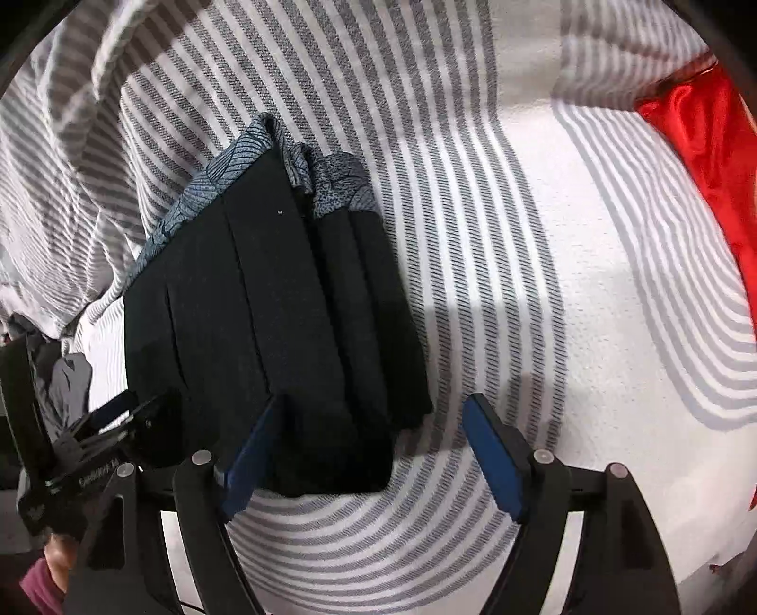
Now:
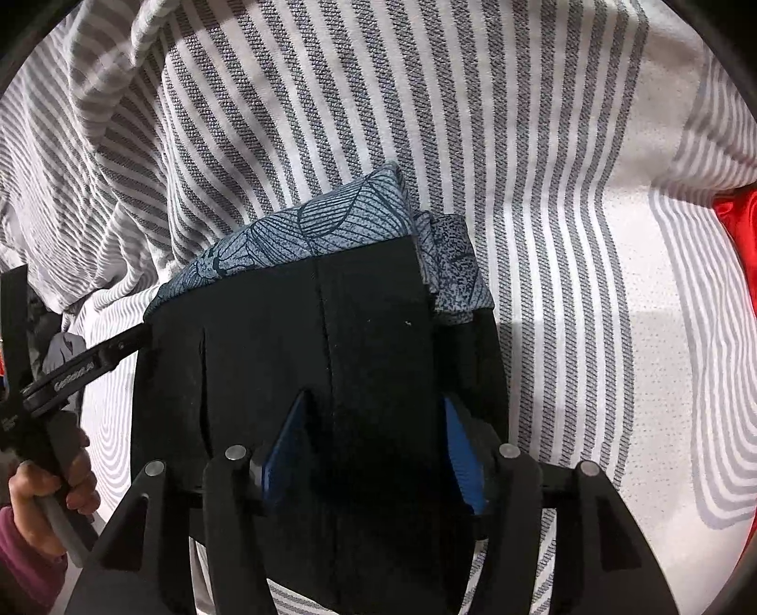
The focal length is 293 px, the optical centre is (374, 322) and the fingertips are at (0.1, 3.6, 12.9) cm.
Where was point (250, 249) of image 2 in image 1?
[181, 208]
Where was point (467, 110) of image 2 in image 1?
[340, 73]
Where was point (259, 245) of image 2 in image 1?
[186, 202]
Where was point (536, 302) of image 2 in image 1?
[438, 216]
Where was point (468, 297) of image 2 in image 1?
[347, 201]
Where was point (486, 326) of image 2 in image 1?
[368, 226]
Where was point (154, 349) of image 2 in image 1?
[134, 321]
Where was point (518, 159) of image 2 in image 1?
[398, 100]
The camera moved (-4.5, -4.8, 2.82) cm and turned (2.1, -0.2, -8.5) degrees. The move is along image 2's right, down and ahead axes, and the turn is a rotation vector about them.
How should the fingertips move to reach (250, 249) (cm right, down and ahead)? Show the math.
In image 1: (181, 208)
Lens distortion: too large to triangulate
Depth by eye ≈ 13.8 cm
Right of the camera ≈ -6.4 cm
Down from the camera ≈ -3.8 cm
Offset = (right, down, depth) − fingertips = (-6.4, -3.8, 13.8) − (0.1, 3.6, 12.9) = (-6.5, -7.4, 0.9) cm
Would closing now pinch that exact spot? no
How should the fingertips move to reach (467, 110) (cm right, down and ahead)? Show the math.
In image 1: (340, 73)
Lens distortion: too large to triangulate
Depth by eye ≈ 11.5 cm
Right of the camera ≈ 4.8 cm
Down from the camera ≈ -10.8 cm
Offset = (right, down, depth) − fingertips = (4.8, -10.8, 11.5) − (0.1, 3.6, 12.9) = (4.7, -14.4, -1.4) cm
Would closing now pinch that exact spot? no
